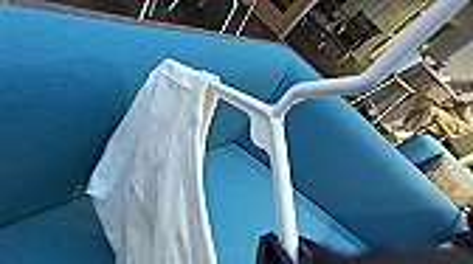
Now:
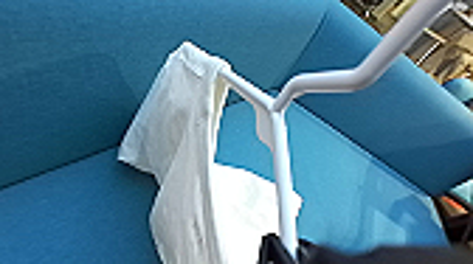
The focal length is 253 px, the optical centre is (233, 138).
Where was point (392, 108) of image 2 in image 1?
[352, 172]
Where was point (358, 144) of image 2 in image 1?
[319, 206]
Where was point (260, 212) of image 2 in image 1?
out of view
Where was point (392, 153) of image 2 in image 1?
[352, 216]
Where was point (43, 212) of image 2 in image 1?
out of view
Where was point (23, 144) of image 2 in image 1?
out of view
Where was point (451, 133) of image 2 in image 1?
[410, 203]
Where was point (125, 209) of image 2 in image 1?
out of view
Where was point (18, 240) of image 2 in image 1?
out of view
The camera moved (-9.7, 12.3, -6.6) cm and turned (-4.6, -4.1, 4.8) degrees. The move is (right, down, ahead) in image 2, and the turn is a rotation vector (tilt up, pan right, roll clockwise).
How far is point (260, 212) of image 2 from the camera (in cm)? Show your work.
Match in image 1: out of view, so can't triangulate
Depth ≈ 55.9 cm
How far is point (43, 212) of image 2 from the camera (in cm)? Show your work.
Match in image 1: out of view, so can't triangulate
Depth ≈ 37.8 cm
